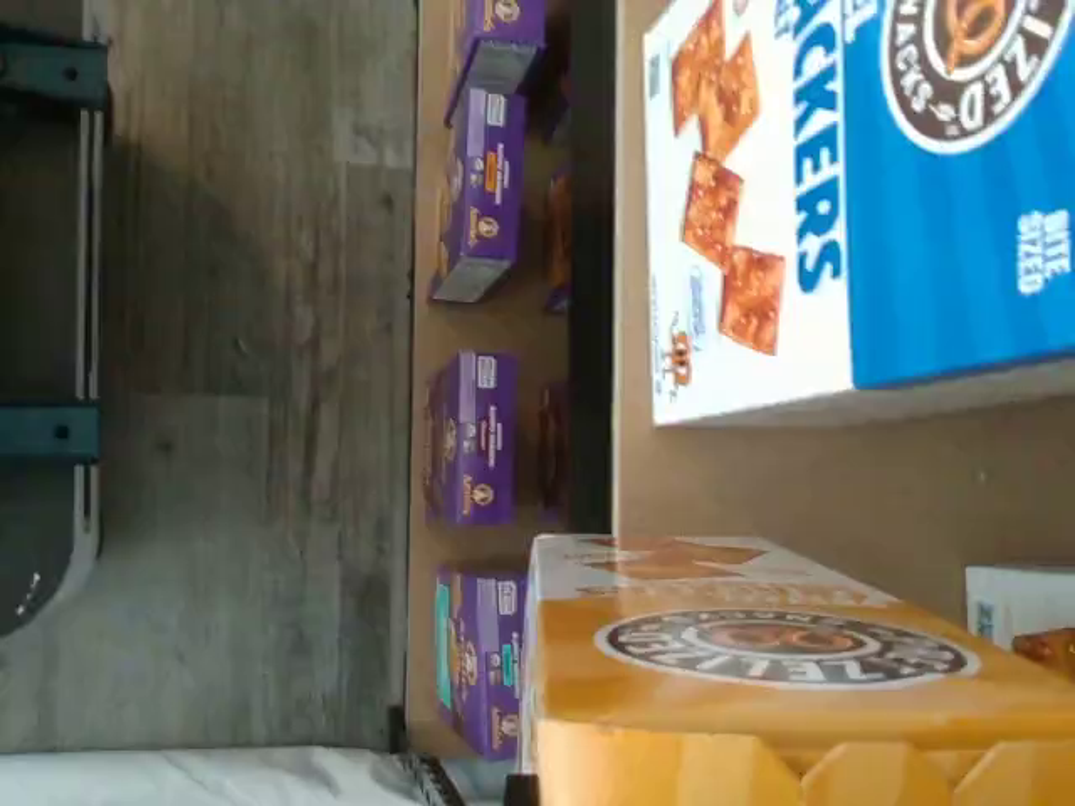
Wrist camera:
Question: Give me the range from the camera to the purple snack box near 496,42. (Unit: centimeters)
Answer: 83.8

